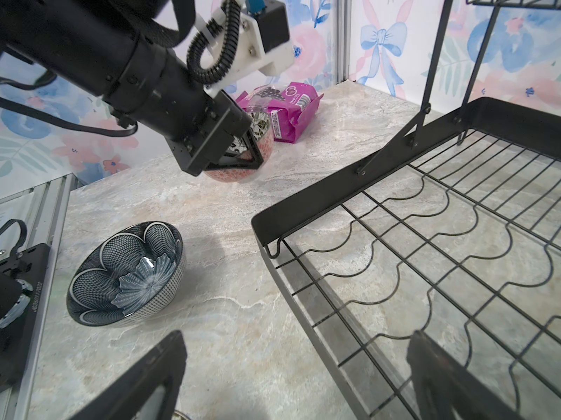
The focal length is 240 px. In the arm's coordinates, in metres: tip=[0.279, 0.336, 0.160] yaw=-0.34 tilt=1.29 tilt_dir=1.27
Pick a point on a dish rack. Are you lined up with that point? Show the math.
Dish rack: pixel (476, 238)
Where the gripper would land if lowered straight down: (318, 415)
Offset right in the picture ≈ 0.190 m
Offset up in the picture ≈ 0.146 m
Picture right, in the arm's axes = (cos(yaw), sin(yaw)) = (cos(-0.34), sin(-0.34)) = (0.943, -0.333)
Picture up, in the arm's axes = (-sin(yaw), cos(yaw)) = (0.333, 0.943)
Move = offset right * picture right + offset up * picture up = 0.190 * (0.943, -0.333) + 0.146 * (0.333, 0.943) = (0.228, 0.074) m
Goal = tip + move = (0.279, 0.336) + (0.228, 0.074) = (0.507, 0.410) m
Length of the move = sqrt(0.228^2 + 0.074^2) = 0.240 m
Lined up (within 0.02 m)? 0.240 >= 0.02, so no
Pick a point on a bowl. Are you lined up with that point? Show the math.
Bowl: pixel (126, 280)
Where the gripper would land if lowered straight down: (318, 415)
Offset right in the picture ≈ -0.229 m
Offset up in the picture ≈ 0.119 m
Picture right, in the arm's axes = (cos(yaw), sin(yaw)) = (cos(-0.34), sin(-0.34)) = (0.943, -0.333)
Picture up, in the arm's axes = (-sin(yaw), cos(yaw)) = (0.333, 0.943)
Move = offset right * picture right + offset up * picture up = -0.229 * (0.943, -0.333) + 0.119 * (0.333, 0.943) = (-0.176, 0.188) m
Goal = tip + move = (0.279, 0.336) + (-0.176, 0.188) = (0.103, 0.524) m
Length of the move = sqrt((-0.176)^2 + 0.188^2) = 0.258 m
Lined up (within 0.02 m)? 0.258 >= 0.02, so no
